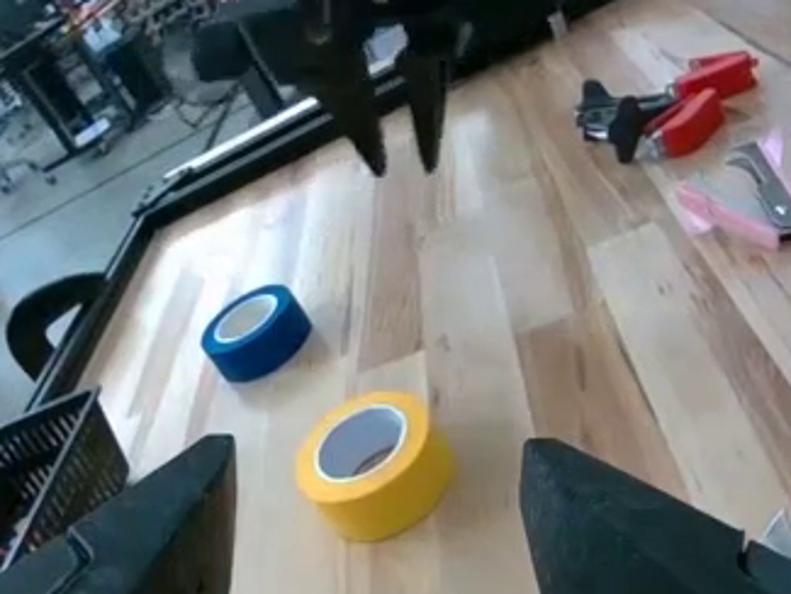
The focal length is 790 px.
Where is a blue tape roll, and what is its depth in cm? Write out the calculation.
Position in the image: (259, 329)
Opposite edges: (214, 361), (297, 306)
Size in the image = √((297 - 214)² + (361 - 306)²) = 100 px
True size ≈ 5.8 cm
Distance from the camera = focal length × true size / size in the image = 790 × 5.8 / 100 = 45.8 cm
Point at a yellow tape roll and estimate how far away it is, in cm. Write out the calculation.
Position in the image: (373, 463)
Opposite edges: (311, 500), (436, 434)
Size in the image = √((436 - 311)² + (500 - 434)²) = 141 px
True size ≈ 5.5 cm
Distance from the camera = focal length × true size / size in the image = 790 × 5.5 / 141 = 30.8 cm
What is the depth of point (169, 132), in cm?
497.2
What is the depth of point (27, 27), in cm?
463.0
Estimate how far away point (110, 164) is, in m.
5.085
